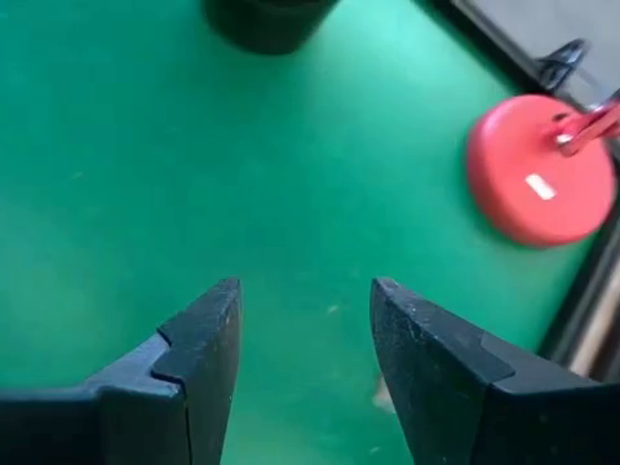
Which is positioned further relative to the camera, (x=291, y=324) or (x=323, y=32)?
(x=323, y=32)

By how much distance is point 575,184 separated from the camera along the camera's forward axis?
0.41 metres

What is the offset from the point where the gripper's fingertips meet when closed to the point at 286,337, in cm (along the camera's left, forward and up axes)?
(2.0, 21.2, -6.3)

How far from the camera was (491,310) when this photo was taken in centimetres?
38.5

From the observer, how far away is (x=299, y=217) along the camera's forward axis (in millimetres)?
345

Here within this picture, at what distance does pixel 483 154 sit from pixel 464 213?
56 millimetres

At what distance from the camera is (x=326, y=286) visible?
34.0cm

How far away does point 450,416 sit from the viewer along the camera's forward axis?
7.1 cm

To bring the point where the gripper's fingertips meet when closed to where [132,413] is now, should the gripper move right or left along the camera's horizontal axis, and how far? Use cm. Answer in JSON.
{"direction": "left", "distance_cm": 2.0}

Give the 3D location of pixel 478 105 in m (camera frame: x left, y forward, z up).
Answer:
(-0.166, 0.430, 0.127)

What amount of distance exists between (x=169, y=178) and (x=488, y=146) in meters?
0.28

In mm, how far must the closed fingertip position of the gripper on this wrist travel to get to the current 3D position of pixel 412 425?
37

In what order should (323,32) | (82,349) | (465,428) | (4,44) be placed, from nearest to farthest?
1. (465,428)
2. (82,349)
3. (4,44)
4. (323,32)

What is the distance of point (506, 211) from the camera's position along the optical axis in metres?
0.39

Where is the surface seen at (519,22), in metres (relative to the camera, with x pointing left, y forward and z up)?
(-0.228, 0.473, 0.229)

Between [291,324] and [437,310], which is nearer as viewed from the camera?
[437,310]

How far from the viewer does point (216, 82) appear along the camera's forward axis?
346 millimetres

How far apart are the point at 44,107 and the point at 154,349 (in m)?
0.31

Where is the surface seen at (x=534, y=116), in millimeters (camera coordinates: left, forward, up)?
(-210, 411, 109)

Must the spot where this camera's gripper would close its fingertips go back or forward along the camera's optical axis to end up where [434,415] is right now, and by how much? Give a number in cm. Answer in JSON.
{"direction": "back", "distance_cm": 3.4}

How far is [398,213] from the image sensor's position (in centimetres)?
37.5

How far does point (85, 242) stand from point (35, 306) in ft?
0.18

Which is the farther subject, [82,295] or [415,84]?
[415,84]

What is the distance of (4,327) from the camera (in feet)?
0.86

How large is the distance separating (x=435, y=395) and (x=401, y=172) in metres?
0.33

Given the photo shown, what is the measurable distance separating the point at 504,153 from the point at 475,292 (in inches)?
5.09

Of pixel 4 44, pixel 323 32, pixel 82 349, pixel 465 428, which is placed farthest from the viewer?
pixel 323 32
